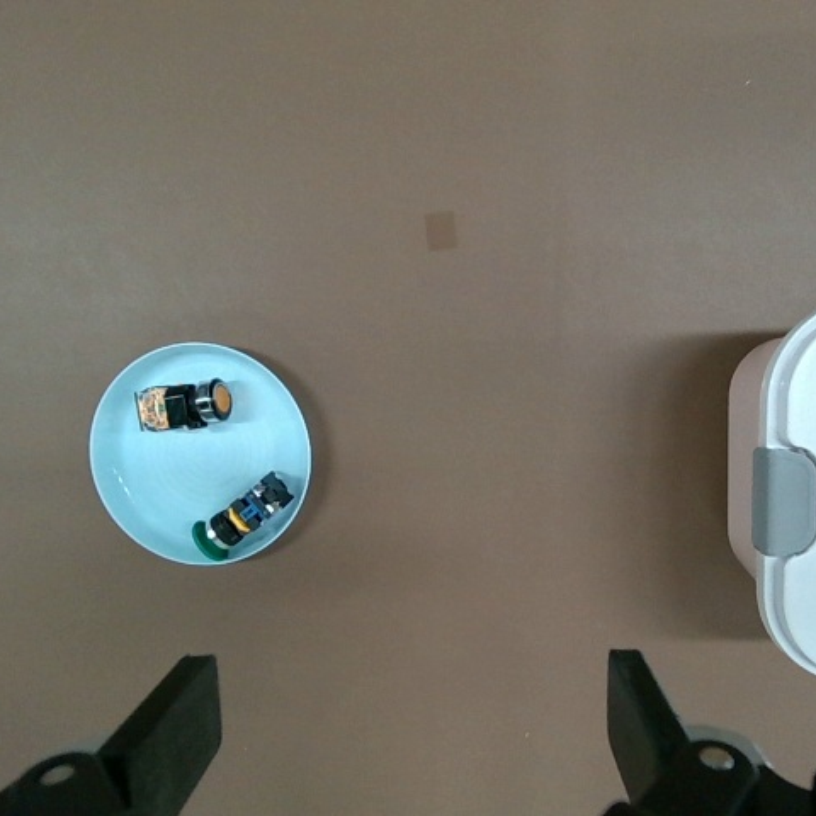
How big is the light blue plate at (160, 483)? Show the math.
Actual span: about 18.4 cm
Edges: (200, 344), (200, 565)
Span in the image = 565 - 344 = 221 px
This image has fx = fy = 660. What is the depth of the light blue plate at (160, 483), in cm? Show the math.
Distance = focal length * actual span / span in the image = 660 * 18.4 / 221 = 55.0 cm
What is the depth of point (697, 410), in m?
0.534
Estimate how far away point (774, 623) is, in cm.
39.4
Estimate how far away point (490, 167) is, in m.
0.523
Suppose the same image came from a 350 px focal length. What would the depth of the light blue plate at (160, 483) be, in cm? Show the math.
Distance = focal length * actual span / span in the image = 350 * 18.4 / 221 = 29.1 cm
